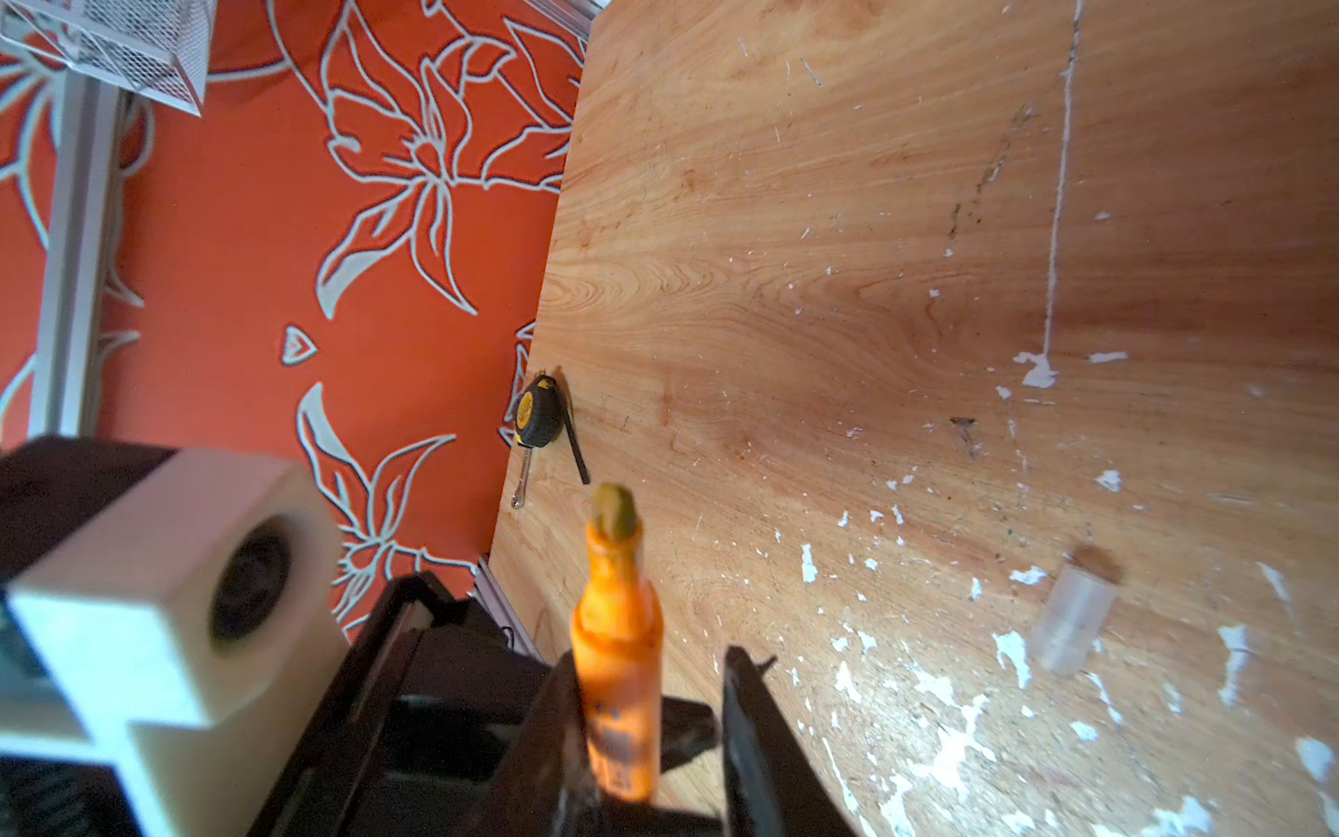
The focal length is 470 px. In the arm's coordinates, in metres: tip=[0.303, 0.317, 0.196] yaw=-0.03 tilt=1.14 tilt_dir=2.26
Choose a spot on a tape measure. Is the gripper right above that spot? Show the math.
Tape measure: pixel (539, 412)
Going straight down, the gripper lands at: (999, 607)
Gap right in the picture ≈ -0.392 m
Gap up in the picture ≈ 0.158 m
Picture right, in the arm's axes = (cos(yaw), sin(yaw)) = (cos(-0.03), sin(-0.03)) = (1.000, -0.030)
Picture up, in the arm's axes = (-sin(yaw), cos(yaw)) = (0.030, 1.000)
Move = gap right × picture right + gap up × picture up = -0.392 × (1.000, -0.030) + 0.158 × (0.030, 1.000) = (-0.387, 0.170) m
Target = tip + move = (0.303, 0.317) + (-0.387, 0.170) = (-0.084, 0.487) m
Distance to move = √((-0.387)² + 0.170²) = 0.423 m
Lined up (within 0.02 m)? 0.423 ≥ 0.02, so no
